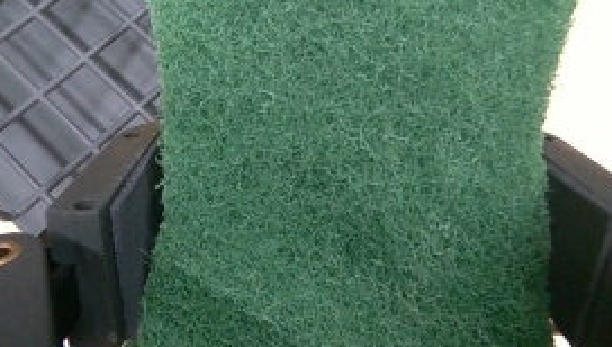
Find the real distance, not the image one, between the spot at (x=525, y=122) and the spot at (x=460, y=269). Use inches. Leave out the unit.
1.0
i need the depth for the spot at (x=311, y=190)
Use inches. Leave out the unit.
2.9
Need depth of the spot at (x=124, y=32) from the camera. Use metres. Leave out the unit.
0.174
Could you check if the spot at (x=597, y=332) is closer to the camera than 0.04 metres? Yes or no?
No.
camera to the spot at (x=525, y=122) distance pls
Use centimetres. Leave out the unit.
7.5
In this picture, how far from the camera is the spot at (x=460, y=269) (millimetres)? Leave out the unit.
73
